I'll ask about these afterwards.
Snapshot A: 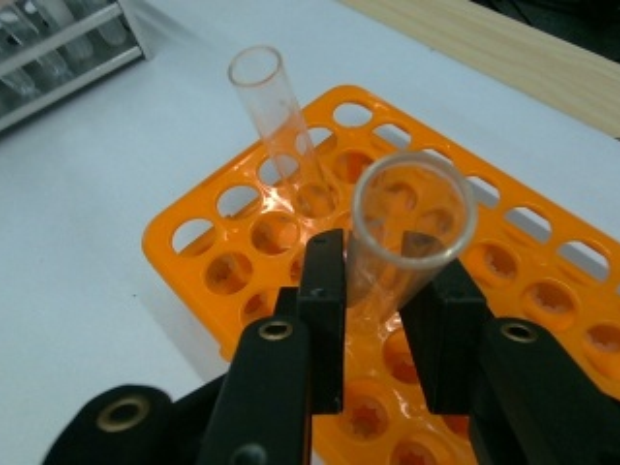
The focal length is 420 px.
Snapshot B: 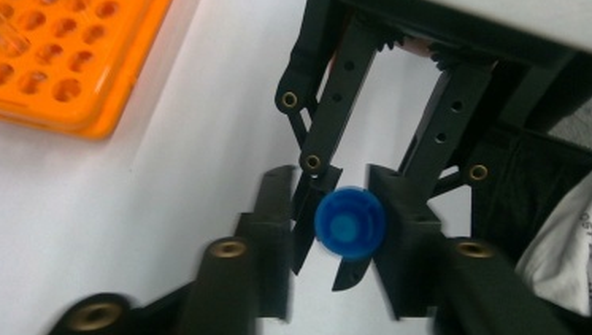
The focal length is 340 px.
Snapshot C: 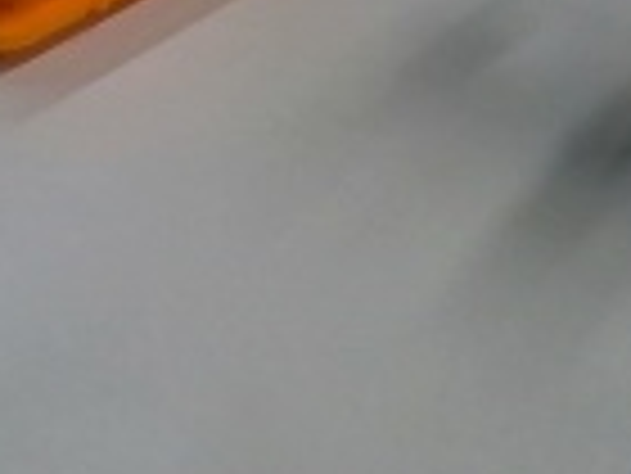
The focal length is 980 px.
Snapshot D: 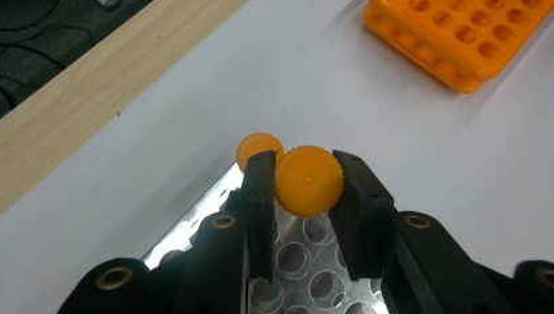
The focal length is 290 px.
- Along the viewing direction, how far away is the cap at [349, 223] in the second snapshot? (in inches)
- Approximately 3.6 inches
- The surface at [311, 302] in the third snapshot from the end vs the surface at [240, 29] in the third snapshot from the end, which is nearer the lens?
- The surface at [311, 302] in the third snapshot from the end
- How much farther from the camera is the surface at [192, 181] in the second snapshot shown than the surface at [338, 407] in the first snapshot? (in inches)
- 6.8 inches
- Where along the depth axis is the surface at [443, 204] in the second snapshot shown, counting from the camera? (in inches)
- Approximately 10.2 inches
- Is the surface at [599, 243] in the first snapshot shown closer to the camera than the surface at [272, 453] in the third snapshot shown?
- Yes
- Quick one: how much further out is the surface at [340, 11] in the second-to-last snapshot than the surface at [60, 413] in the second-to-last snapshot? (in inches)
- Approximately 7.6 inches
